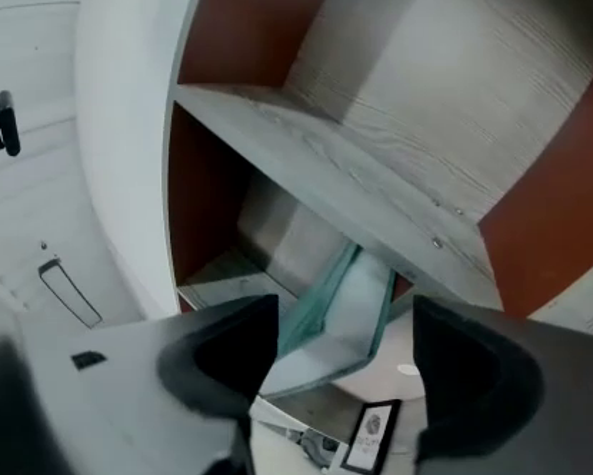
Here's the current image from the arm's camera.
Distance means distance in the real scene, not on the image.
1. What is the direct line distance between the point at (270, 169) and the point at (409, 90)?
0.151 m
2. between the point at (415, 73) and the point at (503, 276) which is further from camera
The point at (415, 73)
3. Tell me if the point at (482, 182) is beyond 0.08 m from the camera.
Yes
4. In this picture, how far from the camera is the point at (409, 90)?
0.146 m
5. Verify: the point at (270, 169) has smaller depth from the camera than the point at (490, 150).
Yes
